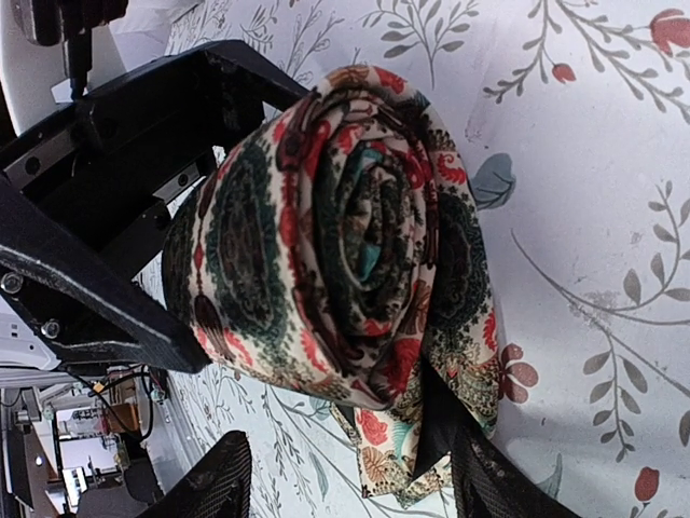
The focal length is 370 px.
Measured from the fingertips, the printed fabric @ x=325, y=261 is 6 centimetres away.
